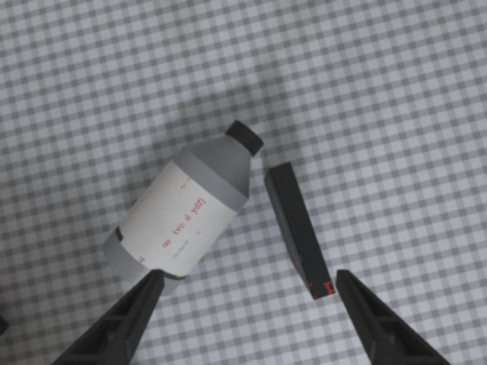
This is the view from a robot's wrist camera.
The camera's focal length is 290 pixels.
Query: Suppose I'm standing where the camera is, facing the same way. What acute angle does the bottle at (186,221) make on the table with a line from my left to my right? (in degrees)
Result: 51
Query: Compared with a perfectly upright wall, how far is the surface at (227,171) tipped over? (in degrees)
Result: 49
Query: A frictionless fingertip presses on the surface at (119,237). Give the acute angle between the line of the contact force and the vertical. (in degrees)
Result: 39
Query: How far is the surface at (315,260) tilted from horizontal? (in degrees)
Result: 0
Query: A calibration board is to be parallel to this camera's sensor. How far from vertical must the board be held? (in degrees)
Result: 86
